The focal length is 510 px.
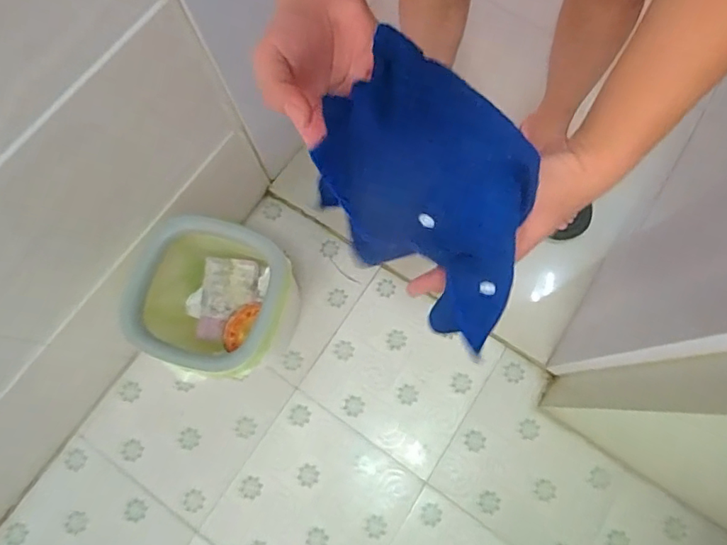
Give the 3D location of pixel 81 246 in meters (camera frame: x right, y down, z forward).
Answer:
(-0.391, -0.038, 0.719)

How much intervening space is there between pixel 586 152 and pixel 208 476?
88.6 cm

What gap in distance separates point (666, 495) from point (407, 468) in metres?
0.468

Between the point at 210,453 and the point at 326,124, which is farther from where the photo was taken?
the point at 210,453

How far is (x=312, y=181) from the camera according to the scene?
42.38 inches

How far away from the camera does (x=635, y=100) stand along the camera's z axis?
335 mm

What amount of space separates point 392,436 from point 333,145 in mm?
751

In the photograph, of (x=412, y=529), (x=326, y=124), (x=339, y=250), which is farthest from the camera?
(x=339, y=250)

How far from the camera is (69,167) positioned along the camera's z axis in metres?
0.618

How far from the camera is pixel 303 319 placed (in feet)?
3.422

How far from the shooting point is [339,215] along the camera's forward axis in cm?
109.1

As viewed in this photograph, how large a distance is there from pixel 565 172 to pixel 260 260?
68.5 centimetres

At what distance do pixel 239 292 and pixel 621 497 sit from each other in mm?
785

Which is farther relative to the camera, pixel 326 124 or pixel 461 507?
pixel 461 507

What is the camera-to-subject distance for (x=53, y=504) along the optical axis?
960mm

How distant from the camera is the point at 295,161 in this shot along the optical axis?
1.082 m

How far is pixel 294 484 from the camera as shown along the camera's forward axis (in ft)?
3.193

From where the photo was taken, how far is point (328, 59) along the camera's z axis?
1.151 feet

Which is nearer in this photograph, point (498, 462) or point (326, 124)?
point (326, 124)

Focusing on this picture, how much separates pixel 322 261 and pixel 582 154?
0.753 metres

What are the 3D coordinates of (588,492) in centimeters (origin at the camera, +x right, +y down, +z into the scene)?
(40.8, 39.4, 94.7)

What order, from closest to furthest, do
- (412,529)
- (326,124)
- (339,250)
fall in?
(326,124) < (412,529) < (339,250)

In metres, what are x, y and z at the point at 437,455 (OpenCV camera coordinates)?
(0.139, 0.337, 0.978)
